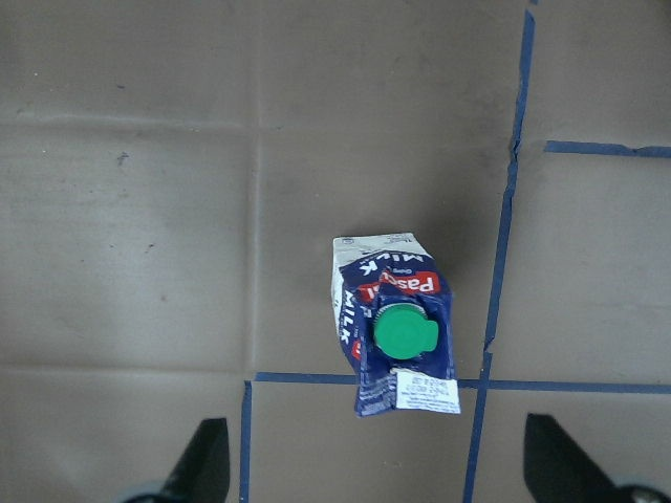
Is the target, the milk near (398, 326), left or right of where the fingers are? Right
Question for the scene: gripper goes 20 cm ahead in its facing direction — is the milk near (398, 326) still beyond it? Nope
